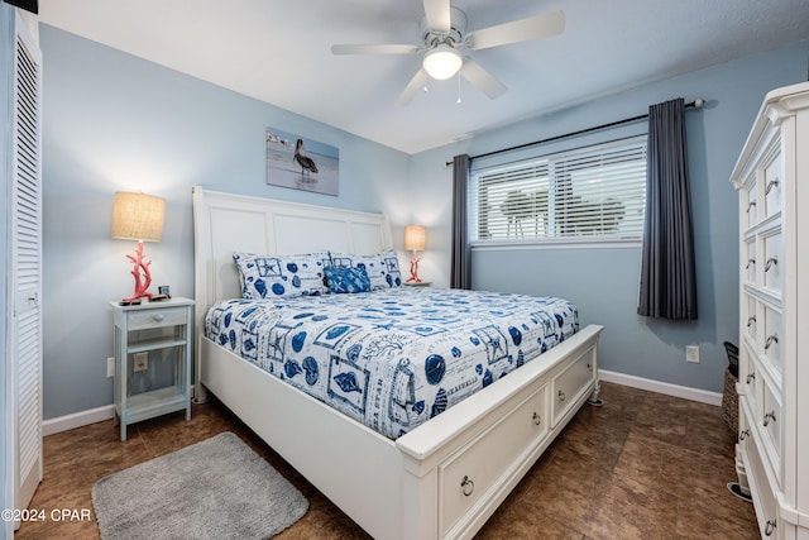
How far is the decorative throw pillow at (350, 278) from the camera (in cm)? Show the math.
Edge pixels: (324, 280), (370, 280)
True size ≈ 39.3 cm
Size in the image = 370 - 324 = 46 px
Focal length ≈ 340 px
Distance from the camera = focal length * true size / size in the image = 340 * 39.3 / 46 = 290.5 cm
